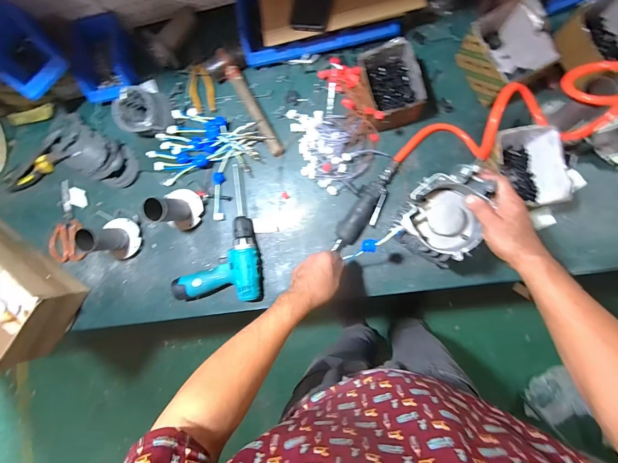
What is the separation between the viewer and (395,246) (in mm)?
679

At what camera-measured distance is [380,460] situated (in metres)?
0.246

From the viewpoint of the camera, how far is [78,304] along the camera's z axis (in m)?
0.767

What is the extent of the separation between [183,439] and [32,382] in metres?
1.761

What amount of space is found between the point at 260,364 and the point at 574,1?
0.886 meters

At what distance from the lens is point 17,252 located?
0.703m

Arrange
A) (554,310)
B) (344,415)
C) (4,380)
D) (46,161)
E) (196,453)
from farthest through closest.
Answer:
(4,380)
(46,161)
(554,310)
(344,415)
(196,453)

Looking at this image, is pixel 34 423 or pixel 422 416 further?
pixel 34 423

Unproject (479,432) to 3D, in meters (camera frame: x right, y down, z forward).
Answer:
(0.157, 0.185, 0.286)

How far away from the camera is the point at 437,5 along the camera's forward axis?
657 millimetres

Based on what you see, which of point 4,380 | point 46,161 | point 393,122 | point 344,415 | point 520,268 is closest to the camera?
point 344,415

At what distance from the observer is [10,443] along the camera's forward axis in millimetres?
1526

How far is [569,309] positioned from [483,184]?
7.81 inches

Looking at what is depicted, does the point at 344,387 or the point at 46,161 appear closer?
the point at 344,387

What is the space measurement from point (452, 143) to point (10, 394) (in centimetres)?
214.3

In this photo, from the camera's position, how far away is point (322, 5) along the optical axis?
2.451ft

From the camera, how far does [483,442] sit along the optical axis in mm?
269

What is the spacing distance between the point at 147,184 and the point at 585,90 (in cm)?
92.6

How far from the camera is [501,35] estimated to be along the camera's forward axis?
2.162ft

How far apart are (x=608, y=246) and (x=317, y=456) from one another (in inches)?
28.82

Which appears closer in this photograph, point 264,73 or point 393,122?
point 393,122

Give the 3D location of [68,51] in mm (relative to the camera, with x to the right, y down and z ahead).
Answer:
(-589, -441, 762)

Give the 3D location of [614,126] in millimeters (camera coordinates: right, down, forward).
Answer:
(592, -203, 603)
